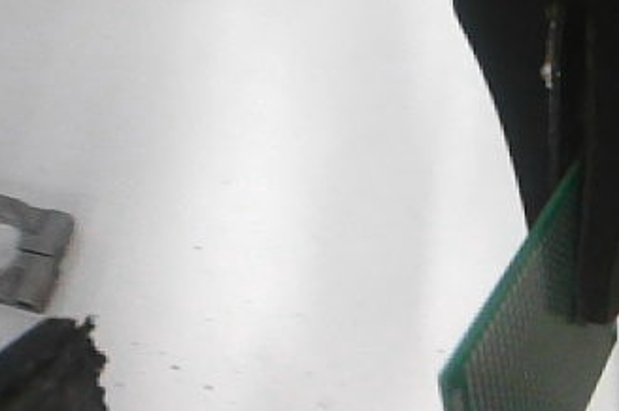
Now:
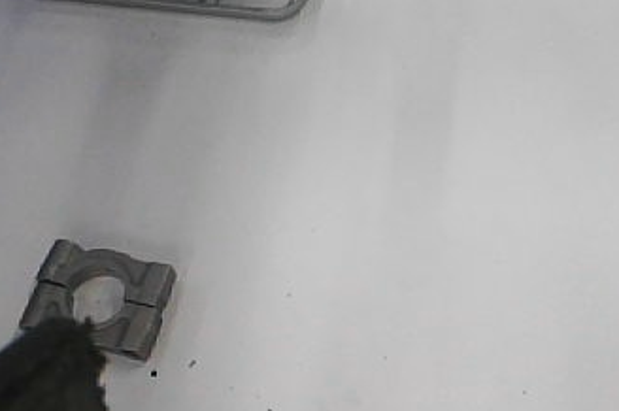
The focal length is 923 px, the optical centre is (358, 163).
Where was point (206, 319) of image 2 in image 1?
[108, 272]
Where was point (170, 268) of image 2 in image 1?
[69, 217]
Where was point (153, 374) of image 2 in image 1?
hidden
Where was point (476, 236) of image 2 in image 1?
[395, 190]
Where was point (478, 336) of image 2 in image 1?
[395, 291]
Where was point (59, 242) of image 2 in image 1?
out of view
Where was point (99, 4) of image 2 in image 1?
out of view
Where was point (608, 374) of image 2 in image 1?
hidden
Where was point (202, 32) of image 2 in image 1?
out of view
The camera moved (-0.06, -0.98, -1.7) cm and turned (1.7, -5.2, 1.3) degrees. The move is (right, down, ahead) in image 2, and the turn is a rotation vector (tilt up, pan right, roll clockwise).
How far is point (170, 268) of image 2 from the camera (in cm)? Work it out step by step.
In image 1: (69, 217)
Lens distortion: small
With the camera's turn undone = (69, 217) rotated by (-1.7, 5.2, -1.3) degrees = (160, 248)
Shift in y = 248 - 268 = -20 px
Pixels from centre = 248 - 163 = 85 px
Depth = (focal length * move down - pixels from centre * move ahead) / shift = (923 * (-0.98) - 85 * (-1.7)) / (-20) = (-904.54 - (-144.5)) / (-20) = -760.04 / (-20) = 38.0 cm
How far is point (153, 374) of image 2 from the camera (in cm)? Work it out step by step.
In image 1: hidden, so can't triangulate
Depth ~ 36.4 cm
